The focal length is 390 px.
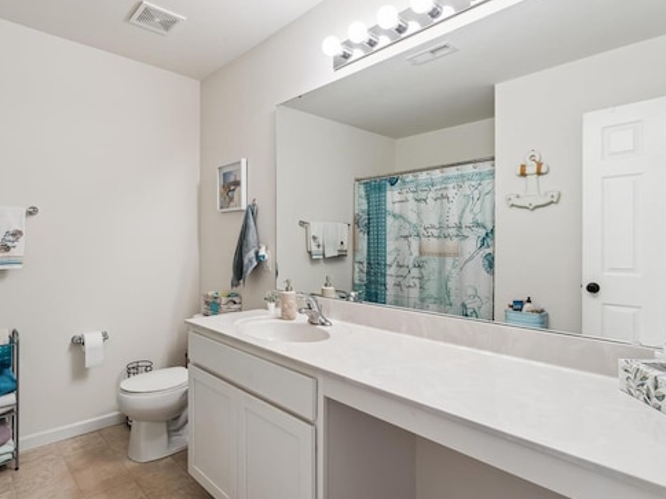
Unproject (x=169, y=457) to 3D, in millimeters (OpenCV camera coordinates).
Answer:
(-925, 1170, 2145)

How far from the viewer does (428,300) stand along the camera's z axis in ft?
5.21

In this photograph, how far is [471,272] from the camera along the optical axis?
146 cm

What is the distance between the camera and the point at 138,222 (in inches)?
101

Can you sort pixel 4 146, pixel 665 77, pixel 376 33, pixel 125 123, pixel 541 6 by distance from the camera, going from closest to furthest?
1. pixel 665 77
2. pixel 541 6
3. pixel 376 33
4. pixel 4 146
5. pixel 125 123

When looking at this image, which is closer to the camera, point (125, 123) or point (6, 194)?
point (6, 194)

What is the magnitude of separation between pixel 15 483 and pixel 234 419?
4.35 feet

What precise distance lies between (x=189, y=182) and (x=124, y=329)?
1.13m

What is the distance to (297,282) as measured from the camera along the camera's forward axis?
2.16 metres

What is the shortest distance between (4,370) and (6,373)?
4 cm

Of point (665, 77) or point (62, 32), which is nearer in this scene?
point (665, 77)

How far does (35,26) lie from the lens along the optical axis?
208 cm

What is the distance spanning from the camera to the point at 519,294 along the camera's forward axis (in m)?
1.34

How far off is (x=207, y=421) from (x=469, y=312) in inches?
46.9

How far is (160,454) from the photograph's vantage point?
2.13m

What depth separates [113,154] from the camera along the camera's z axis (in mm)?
2441

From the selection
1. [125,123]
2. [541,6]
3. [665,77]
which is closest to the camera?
[665,77]

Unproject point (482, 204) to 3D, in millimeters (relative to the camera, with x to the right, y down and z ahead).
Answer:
(528, -164, 1429)

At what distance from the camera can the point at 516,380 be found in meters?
1.12

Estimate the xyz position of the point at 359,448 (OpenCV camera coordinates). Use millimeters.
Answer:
(83, 660, 1308)

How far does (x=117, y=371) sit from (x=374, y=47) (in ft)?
8.14

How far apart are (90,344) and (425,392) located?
2120mm

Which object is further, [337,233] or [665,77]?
[337,233]
